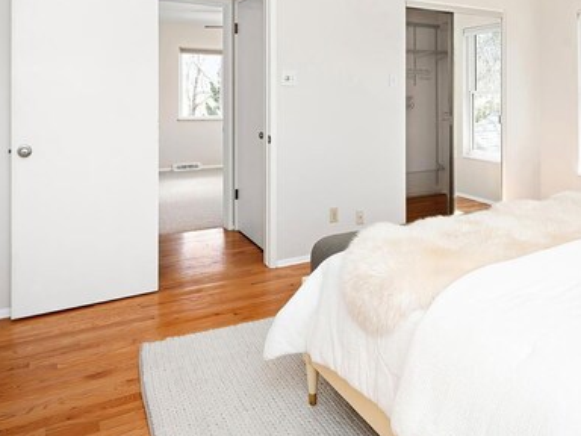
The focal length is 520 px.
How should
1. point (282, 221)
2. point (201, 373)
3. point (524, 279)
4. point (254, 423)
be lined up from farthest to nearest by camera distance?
1. point (282, 221)
2. point (201, 373)
3. point (254, 423)
4. point (524, 279)

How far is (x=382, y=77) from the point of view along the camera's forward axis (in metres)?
4.05

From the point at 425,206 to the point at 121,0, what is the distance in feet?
10.2

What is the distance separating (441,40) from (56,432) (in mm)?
4217

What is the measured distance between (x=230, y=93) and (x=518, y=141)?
110 inches

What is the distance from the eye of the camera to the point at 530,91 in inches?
193

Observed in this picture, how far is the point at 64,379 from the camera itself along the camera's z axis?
2379 mm

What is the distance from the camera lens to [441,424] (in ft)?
3.91

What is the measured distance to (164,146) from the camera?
8988 millimetres

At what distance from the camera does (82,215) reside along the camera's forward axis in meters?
3.11

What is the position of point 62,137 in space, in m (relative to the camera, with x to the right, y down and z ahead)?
(-1.27, -0.46, 2.99)

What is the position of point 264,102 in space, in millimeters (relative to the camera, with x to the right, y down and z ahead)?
(-196, -884, 3948)

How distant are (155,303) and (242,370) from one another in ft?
3.52

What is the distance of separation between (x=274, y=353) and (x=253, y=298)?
133 cm

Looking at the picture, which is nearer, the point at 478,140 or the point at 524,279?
the point at 524,279

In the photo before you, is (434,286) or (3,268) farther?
(3,268)

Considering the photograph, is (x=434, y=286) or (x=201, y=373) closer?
(x=434, y=286)

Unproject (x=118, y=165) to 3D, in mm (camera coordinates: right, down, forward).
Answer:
(-1017, -316, 3170)

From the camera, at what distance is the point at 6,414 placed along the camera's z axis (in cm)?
213

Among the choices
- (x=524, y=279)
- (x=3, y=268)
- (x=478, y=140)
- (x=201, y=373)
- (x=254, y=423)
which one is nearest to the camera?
(x=524, y=279)

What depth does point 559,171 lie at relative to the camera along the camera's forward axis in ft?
16.0

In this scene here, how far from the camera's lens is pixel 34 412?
213 cm

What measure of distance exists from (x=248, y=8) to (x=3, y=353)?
306 cm
